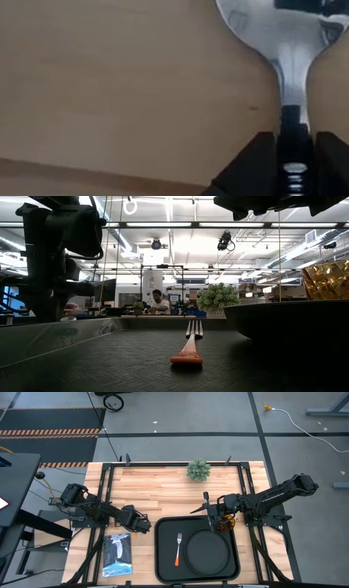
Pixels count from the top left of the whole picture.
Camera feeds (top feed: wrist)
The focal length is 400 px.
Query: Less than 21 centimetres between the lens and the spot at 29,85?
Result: yes
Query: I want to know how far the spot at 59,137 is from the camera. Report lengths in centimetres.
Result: The spot at 59,137 sits about 11.8 centimetres away.
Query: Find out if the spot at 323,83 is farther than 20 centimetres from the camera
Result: no
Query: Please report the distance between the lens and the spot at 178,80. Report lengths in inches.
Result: Somewhere near 4.1 inches.
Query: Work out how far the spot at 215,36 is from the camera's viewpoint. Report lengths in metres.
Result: The camera is 0.099 metres from the spot at 215,36.
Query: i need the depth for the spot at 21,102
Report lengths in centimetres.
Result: The camera is 12.0 centimetres from the spot at 21,102.
